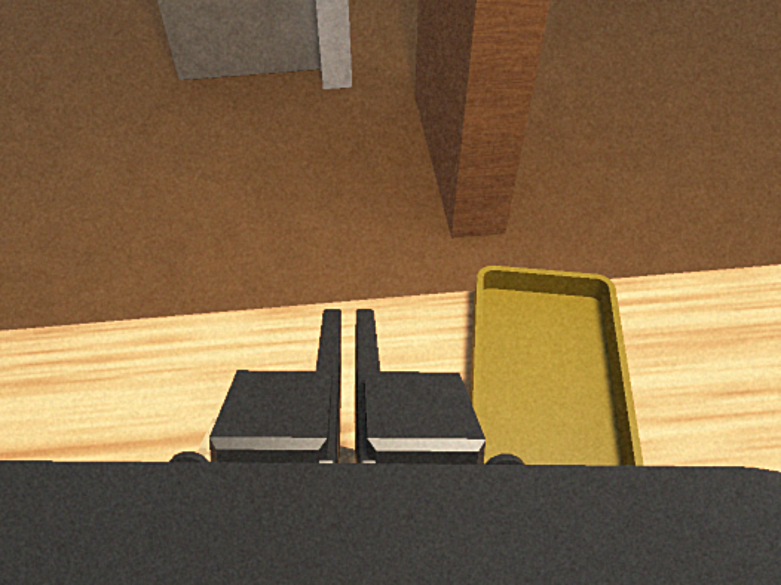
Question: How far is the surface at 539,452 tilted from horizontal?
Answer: 0°.

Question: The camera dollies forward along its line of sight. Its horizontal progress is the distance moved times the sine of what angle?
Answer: 41°.

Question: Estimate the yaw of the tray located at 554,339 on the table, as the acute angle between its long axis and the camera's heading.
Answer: 6°.

